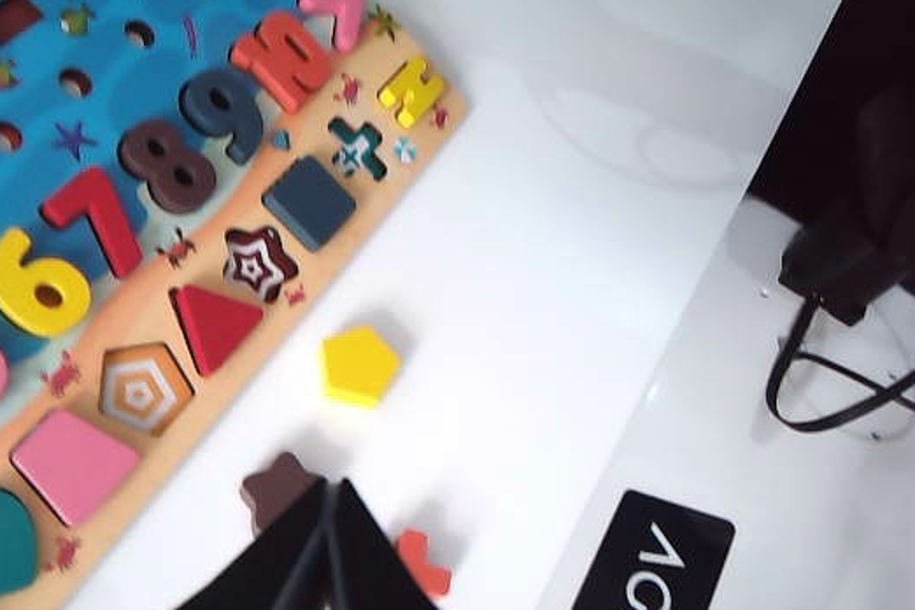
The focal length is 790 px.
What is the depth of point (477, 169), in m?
0.409
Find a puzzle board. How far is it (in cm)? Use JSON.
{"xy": [92, 176], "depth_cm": 30.1}
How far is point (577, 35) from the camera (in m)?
0.471
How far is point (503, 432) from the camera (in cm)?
35.6
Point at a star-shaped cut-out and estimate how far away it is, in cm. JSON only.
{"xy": [72, 137], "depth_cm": 30.8}
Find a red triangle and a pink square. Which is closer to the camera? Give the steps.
Red triangle: pixel (216, 321), depth ≈ 31.3 cm
Pink square: pixel (69, 460), depth ≈ 27.7 cm
Comparison: 27.7 < 31.3
Answer: pink square
